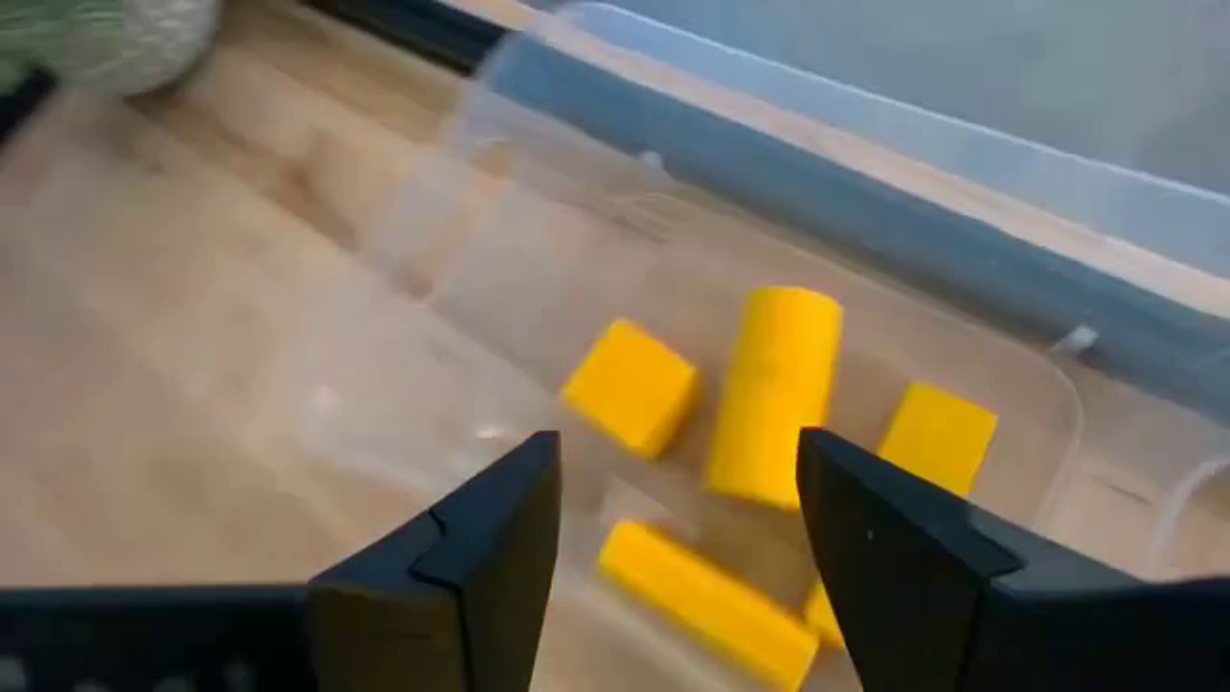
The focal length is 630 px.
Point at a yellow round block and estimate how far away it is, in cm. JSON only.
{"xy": [779, 373], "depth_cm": 17.8}
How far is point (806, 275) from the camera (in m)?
0.222
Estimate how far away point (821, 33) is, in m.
0.254
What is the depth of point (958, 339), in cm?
20.3
